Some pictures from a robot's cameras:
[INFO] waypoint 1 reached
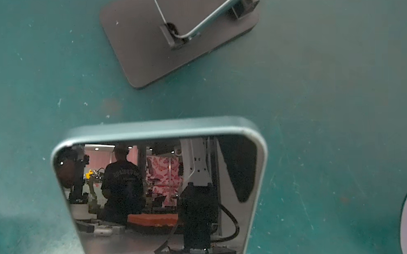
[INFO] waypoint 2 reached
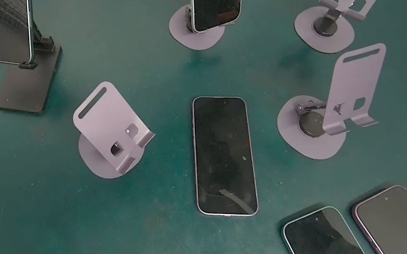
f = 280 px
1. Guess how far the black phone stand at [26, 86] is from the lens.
~0.35 m.
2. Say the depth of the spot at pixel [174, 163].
~0.36 m.
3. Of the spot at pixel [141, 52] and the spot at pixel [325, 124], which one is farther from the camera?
The spot at pixel [141, 52].
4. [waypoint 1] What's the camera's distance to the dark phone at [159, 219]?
~0.11 m.
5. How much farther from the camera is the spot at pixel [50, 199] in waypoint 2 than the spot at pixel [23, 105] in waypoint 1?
0.10 m.
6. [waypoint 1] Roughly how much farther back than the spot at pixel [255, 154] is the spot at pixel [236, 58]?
~0.15 m.
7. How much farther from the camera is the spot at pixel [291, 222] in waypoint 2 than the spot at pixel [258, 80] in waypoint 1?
0.10 m.
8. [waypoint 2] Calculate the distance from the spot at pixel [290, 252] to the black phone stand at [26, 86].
~0.39 m.
